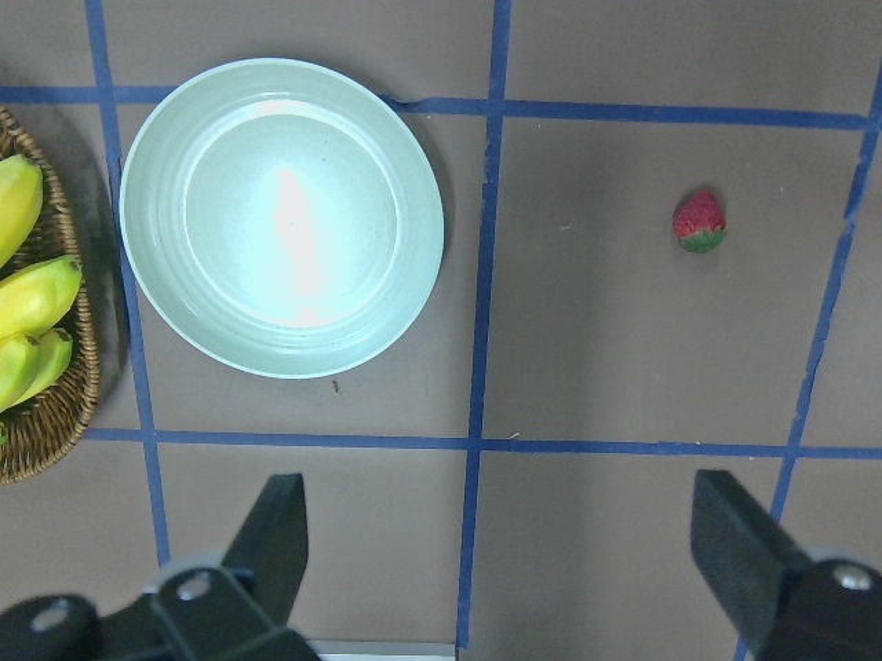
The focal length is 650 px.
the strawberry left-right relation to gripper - right
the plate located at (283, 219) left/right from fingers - 125 mm to the left
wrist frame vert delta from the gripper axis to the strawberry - 54 mm up
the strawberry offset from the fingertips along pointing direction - 257 mm
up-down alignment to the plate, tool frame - 54 mm up
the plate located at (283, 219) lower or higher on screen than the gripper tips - higher
